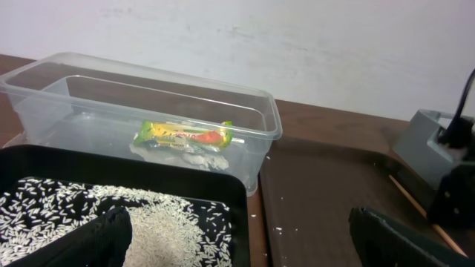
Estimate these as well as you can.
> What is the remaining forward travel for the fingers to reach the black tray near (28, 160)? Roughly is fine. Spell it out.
Sixteen centimetres.
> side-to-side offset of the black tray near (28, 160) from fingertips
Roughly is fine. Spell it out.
Left: twenty-four centimetres.
